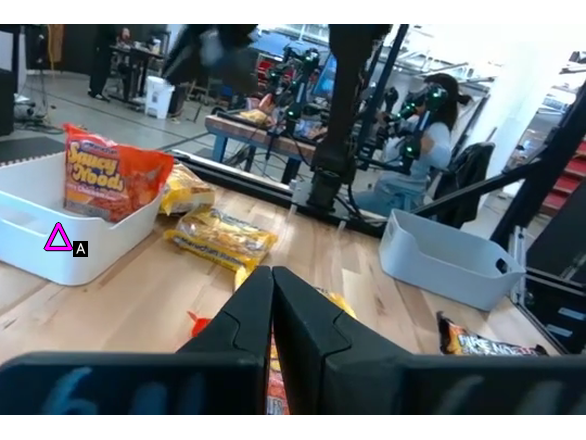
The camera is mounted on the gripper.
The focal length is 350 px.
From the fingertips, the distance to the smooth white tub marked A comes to 28.0 cm.
